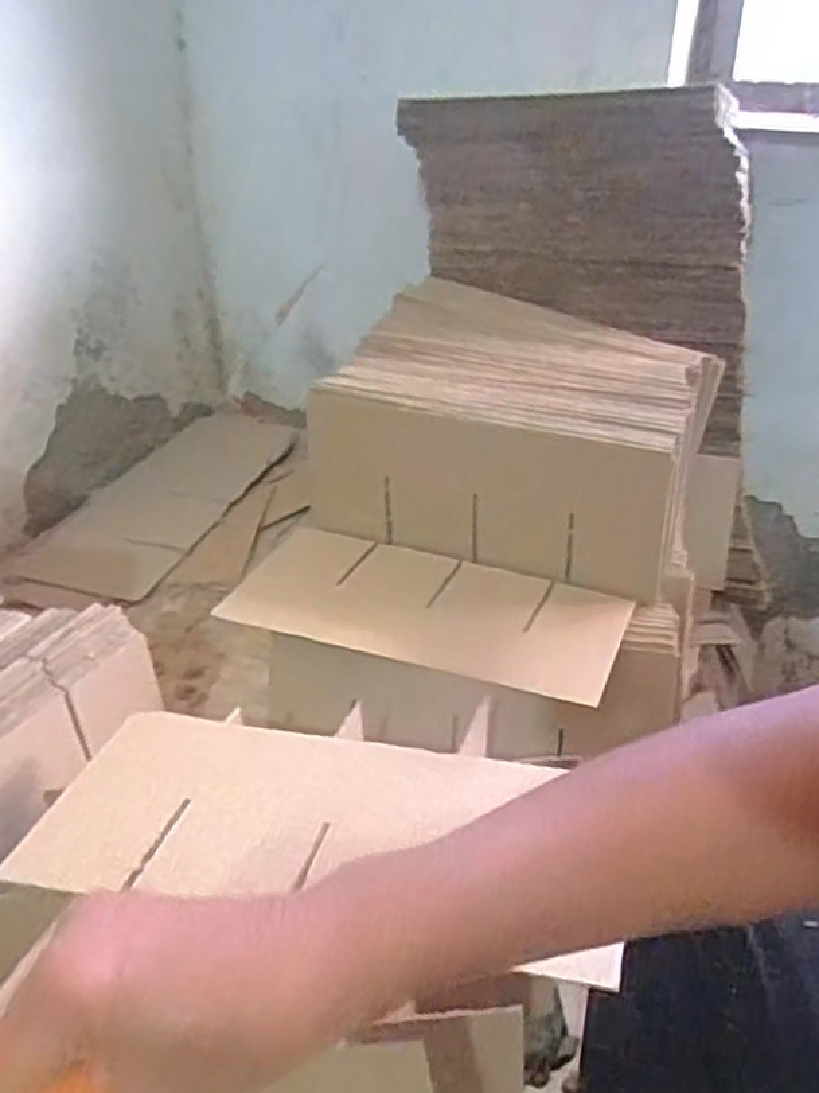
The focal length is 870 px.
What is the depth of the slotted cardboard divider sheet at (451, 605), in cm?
70.4
